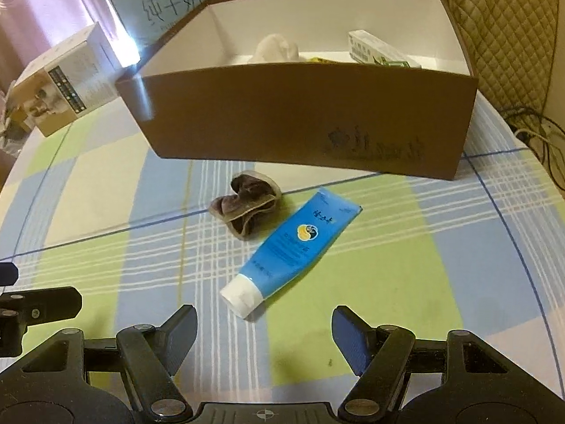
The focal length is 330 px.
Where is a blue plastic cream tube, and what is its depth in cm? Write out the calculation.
Location: (305, 235)
Endpoints: (271, 233), (306, 268)
Apparent size = √((306 - 271)² + (268 - 233)²) = 49 px
Real size ≈ 4.3 cm
Depth = focal length · real size / apparent size = 330 · 4.3 / 49 = 29.0 cm
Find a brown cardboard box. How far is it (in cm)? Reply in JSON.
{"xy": [198, 103], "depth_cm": 29.9}
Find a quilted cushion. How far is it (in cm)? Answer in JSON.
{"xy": [504, 45], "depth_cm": 52.0}
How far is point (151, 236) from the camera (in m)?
0.333
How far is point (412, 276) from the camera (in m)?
0.244
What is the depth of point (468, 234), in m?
0.248
